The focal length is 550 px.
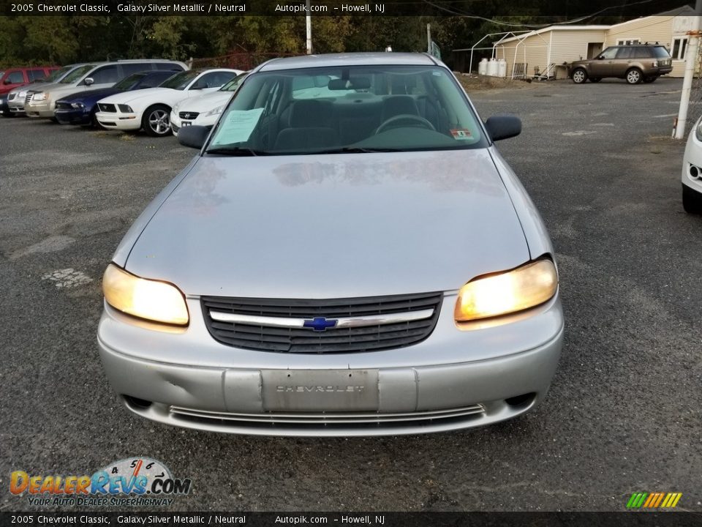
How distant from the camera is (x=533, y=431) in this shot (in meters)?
2.36

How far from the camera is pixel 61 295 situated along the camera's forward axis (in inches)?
151

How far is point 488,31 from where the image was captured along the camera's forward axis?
1694 inches

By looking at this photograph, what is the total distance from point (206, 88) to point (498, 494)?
11.7 m

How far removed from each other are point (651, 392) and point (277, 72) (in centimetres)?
290

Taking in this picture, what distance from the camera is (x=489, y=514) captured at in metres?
1.97

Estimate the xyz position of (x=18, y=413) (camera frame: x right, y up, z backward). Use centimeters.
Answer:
(-155, -70, -257)

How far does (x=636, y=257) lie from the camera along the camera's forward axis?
4223mm

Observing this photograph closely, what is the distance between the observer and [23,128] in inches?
568

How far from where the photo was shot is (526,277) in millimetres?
2004

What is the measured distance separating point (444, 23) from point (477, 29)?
2.82m

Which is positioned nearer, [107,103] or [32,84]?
[107,103]

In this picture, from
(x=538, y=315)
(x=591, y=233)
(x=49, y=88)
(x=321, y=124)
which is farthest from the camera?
(x=49, y=88)

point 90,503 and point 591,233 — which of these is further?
point 591,233

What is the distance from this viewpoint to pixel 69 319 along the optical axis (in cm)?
348

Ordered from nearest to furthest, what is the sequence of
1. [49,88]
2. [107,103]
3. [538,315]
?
[538,315] < [107,103] < [49,88]

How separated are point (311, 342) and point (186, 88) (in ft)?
37.1

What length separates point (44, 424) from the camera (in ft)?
8.13

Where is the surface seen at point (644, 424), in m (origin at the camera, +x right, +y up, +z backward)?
(1.27, -0.70, -2.38)

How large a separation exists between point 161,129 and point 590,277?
10.3 m

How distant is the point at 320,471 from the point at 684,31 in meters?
9.75

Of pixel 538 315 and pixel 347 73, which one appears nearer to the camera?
pixel 538 315

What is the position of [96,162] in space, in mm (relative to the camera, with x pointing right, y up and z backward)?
(-4188, 1657, -9062)
